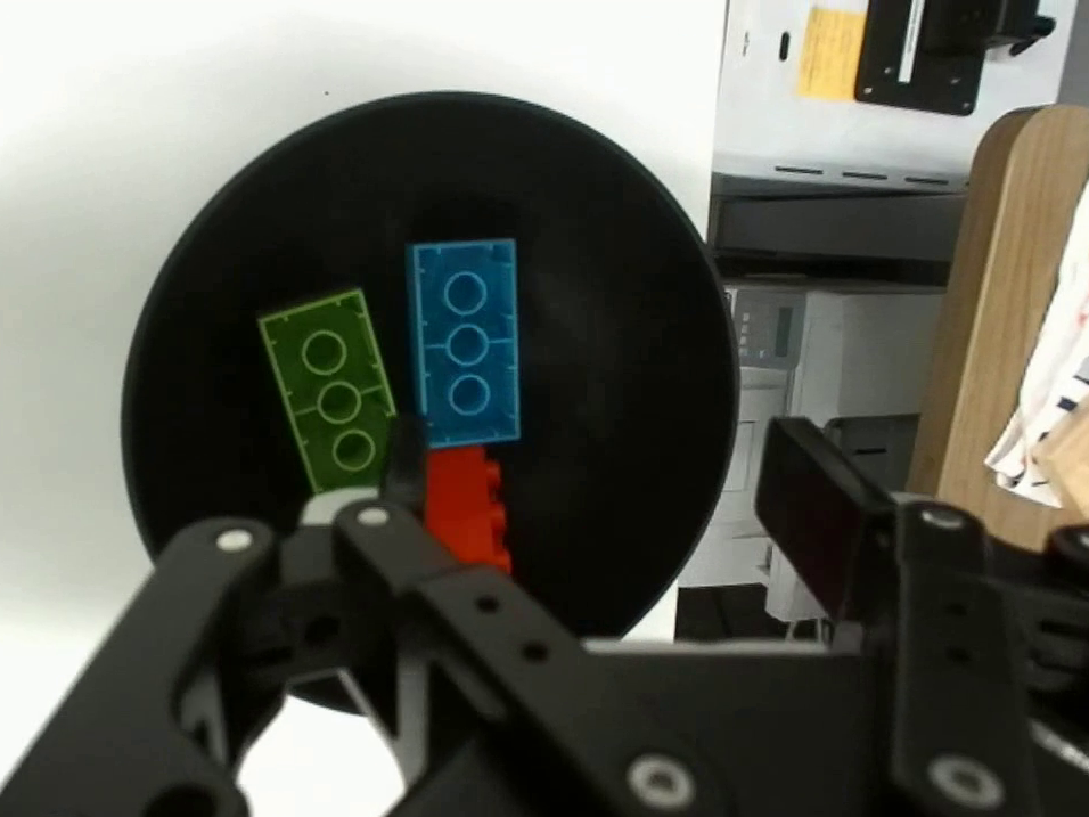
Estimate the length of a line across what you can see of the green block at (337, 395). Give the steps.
Actual size ~ 3.2 cm
Edges: (285, 411), (388, 380)
Size in pixels = sqrt((388 - 285)**2 + (411 - 380)**2) = 108 px
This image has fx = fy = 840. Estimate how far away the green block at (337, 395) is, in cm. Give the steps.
Distance from the camera = focal length * actual size / size in pixels = 840 * 3.2 / 108 = 24.9 cm
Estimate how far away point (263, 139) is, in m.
0.254
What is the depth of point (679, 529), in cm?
25.7
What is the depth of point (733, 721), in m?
0.085
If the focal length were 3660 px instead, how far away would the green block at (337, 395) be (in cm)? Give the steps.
Distance from the camera = focal length * actual size / size in pixels = 3660 * 3.2 / 108 = 108.4 cm
